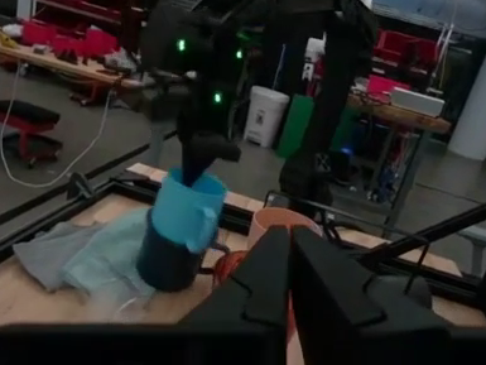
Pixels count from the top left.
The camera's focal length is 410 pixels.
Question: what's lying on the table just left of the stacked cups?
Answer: a crumpled greyish-blue cloth

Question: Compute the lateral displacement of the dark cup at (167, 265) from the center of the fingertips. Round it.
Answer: The left-right offset of the dark cup at (167, 265) with respect to the end effector is 5 in to the left.

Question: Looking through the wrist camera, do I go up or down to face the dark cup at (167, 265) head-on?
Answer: For pointing at the dark cup at (167, 265), the required shift in the wrist image is down.

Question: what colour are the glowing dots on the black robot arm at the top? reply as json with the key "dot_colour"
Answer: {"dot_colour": "green"}

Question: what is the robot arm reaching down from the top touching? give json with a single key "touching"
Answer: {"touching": "light blue cup"}

